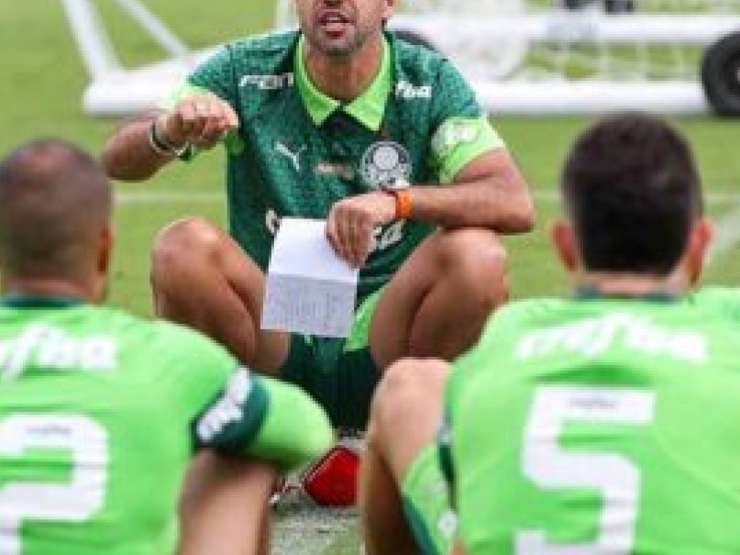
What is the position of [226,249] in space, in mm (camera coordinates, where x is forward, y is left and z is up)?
(15701, 315, 63)

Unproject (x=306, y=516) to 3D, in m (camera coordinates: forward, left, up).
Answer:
(15.97, 0.14, -0.53)

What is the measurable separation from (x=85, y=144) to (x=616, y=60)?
22.1 ft

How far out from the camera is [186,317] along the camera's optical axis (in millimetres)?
15741

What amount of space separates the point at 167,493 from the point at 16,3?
31975mm

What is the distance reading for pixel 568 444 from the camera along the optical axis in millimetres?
9810

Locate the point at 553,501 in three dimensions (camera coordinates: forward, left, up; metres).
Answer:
(9.82, -0.25, -0.31)

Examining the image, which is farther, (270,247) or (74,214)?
(270,247)

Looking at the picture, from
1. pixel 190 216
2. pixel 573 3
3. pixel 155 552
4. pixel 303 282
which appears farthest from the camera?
pixel 573 3

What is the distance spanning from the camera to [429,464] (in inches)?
460

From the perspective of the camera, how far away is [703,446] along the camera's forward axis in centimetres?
982

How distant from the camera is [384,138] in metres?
15.8

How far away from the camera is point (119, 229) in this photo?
24727mm

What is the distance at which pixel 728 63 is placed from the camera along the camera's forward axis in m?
30.8

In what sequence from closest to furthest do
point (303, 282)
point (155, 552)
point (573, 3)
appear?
point (155, 552)
point (303, 282)
point (573, 3)

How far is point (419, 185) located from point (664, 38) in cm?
1905

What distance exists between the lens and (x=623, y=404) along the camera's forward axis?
386 inches

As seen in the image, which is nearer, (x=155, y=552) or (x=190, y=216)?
(x=155, y=552)

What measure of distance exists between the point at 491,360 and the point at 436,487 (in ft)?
4.88

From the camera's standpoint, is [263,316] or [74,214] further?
[263,316]

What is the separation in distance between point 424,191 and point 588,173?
5.19 m

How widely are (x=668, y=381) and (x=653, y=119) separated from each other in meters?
0.94

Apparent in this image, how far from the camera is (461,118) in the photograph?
51.6 feet
